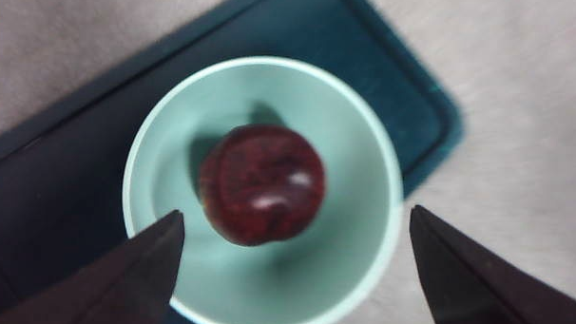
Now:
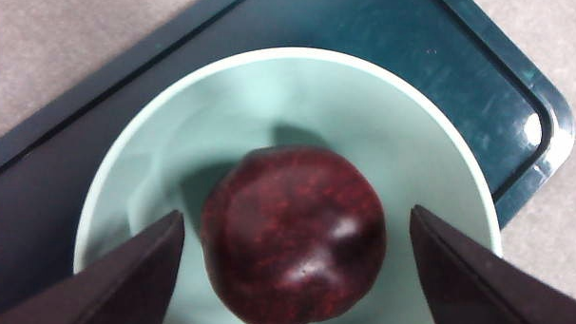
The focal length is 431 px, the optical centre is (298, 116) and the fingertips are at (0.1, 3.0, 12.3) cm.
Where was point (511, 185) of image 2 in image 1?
[418, 165]
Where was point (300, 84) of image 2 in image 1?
[273, 81]
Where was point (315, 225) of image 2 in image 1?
[279, 171]
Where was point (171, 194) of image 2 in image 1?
[177, 155]
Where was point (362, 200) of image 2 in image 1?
[311, 159]
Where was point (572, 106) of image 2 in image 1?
[467, 113]
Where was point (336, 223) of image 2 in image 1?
[294, 171]
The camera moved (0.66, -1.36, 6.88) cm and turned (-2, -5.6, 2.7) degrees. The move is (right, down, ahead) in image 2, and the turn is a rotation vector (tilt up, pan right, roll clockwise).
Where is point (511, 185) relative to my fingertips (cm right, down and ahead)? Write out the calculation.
In image 1: (418, 165)
Lens distortion: small
Without the rotation = (418, 165) rotated by (2, 5.6, -2.7) degrees = (466, 144)
Shift in x = 466 − 511 = -45 px
Pixels from centre = 466 − 298 = 168 px
Depth = (focal length × move right − pixels from centre × move ahead) ÷ shift = (431 × 0.66 − 168 × 6.88) ÷ (-45) = (284.46 − 1155.84) ÷ (-45) = -871.38 ÷ (-45) = 19.4 cm
Right of the camera = (x − centre x) × depth ÷ focal length = (511 − 298) × 19.4 ÷ 431 = 9.6 cm
Down from the camera = (y − centre y) × depth ÷ focal length = (185 − 116) × 19.4 ÷ 431 = 3.1 cm
Offset = (right, down, depth) − fingertips = (9.6, 3.1, 19.4) − (0.1, 3.0, 12.3) = (9.5, 0.1, 7.1) cm
Would the fingertips close on that exact spot? no
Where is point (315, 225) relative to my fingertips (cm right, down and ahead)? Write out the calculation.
In image 1: (279, 171)
Lens distortion: small
Without the rotation = (279, 171) rotated by (2, 5.6, -2.7) degrees = (323, 156)
Shift in y = 156 − 225 = -69 px
Pixels from centre = 156 − 116 = 40 px
Depth = (focal length × move down − pixels from centre × move ahead) ÷ shift = (431 × (-1.36) − 40 × 6.88) ÷ (-69) = (-586.16 − 275.2) ÷ (-69) = -861.36 ÷ (-69) = 12.5 cm
Right of the camera = (x − centre x) × depth ÷ focal length = (315 − 298) × 12.5 ÷ 431 = 0.5 cm
Down from the camera = (y − centre y) × depth ÷ focal length = (225 − 116) × 12.5 ÷ 431 = 3.2 cm
Offset = (right, down, depth) − fingertips = (0.5, 3.2, 12.5) − (0.1, 3.0, 12.3) = (0.4, 0.2, 0.2) cm
Would the fingertips close on that exact spot? yes
